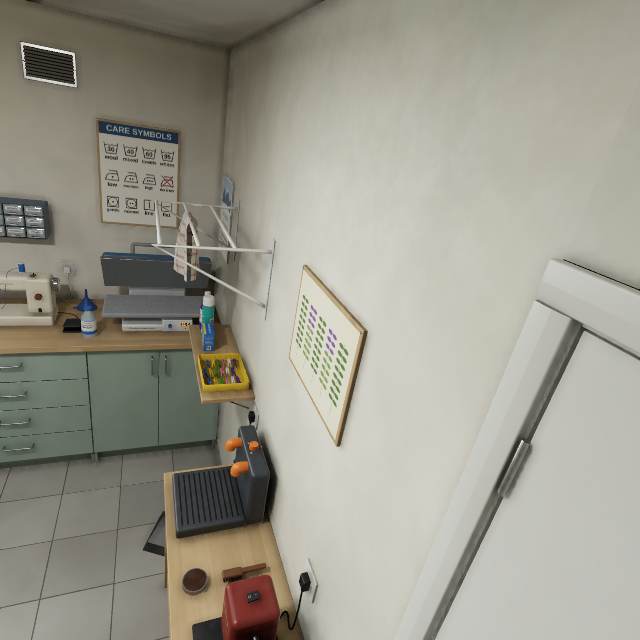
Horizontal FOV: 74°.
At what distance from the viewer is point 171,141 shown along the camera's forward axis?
2.481 metres

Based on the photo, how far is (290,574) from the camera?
55.44 inches

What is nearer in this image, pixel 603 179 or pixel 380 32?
pixel 603 179

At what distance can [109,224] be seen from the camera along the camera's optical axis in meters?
2.579

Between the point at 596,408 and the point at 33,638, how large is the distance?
2.365 metres

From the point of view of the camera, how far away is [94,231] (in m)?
2.568

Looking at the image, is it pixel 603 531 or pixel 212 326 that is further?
pixel 212 326

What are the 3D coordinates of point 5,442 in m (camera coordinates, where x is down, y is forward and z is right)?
(0.690, 2.369, -1.771)

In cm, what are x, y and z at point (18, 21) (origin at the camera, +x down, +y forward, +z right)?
(-144.9, 204.2, -146.3)

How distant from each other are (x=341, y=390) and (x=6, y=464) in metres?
2.521

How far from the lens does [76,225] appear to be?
2.520 metres

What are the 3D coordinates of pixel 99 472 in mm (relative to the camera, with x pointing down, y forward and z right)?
(939, 2591, -1358)

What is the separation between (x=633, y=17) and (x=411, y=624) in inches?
35.06

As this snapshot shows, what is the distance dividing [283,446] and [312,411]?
0.335 metres

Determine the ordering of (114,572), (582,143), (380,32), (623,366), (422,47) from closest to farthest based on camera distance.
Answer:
(623,366)
(582,143)
(422,47)
(380,32)
(114,572)

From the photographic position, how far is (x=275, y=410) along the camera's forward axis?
1.569m

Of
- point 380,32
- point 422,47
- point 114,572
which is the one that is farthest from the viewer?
point 114,572

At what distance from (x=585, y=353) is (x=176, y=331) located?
7.831 feet

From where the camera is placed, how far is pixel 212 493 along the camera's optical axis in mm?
1652

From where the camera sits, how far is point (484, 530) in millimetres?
588

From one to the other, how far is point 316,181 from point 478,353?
76.2 cm

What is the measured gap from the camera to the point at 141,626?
74.13 inches

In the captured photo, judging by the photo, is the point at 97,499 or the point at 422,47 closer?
the point at 422,47
